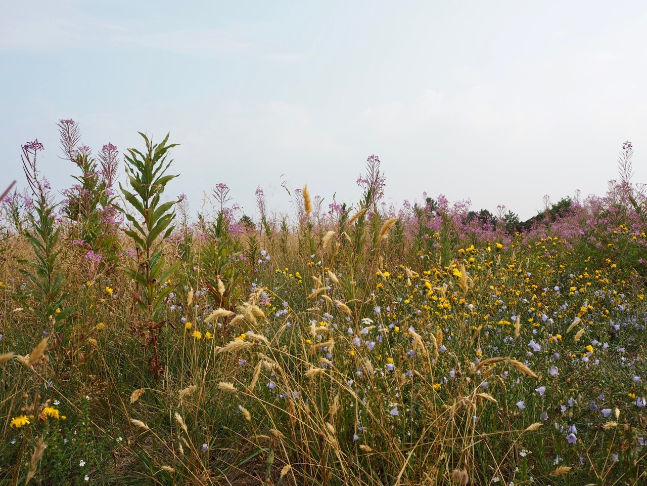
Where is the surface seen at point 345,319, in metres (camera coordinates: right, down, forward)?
(0.22, 0.76, 4.38)

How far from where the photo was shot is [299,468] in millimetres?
2521

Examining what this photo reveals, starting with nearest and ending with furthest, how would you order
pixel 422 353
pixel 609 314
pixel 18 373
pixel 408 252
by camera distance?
pixel 422 353 → pixel 18 373 → pixel 609 314 → pixel 408 252

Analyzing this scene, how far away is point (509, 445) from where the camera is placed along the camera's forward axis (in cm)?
256

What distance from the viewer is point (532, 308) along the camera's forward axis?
183 inches

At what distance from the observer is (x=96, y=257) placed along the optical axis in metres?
4.39

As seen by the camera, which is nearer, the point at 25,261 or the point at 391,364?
the point at 391,364

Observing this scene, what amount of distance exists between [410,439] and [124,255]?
190 inches

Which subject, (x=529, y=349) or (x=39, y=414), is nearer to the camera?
(x=39, y=414)

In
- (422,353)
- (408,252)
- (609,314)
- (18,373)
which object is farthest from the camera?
(408,252)

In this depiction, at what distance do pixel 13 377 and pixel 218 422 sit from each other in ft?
5.98

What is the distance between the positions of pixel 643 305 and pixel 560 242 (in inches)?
175

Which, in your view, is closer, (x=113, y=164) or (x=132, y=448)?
(x=132, y=448)

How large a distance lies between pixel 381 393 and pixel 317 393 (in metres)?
0.67

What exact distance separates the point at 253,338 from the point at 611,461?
6.86ft

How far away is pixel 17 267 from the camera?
6668 mm

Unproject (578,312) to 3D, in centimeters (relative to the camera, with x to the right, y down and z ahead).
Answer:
(265, 72, 456)

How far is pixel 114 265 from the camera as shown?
17.3 feet

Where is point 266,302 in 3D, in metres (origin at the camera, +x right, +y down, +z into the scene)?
(-0.57, 0.60, 4.42)

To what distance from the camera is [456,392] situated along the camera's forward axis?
8.39ft

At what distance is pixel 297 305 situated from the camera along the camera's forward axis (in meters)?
5.78

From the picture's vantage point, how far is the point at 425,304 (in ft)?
14.1

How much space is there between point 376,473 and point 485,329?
2349 mm
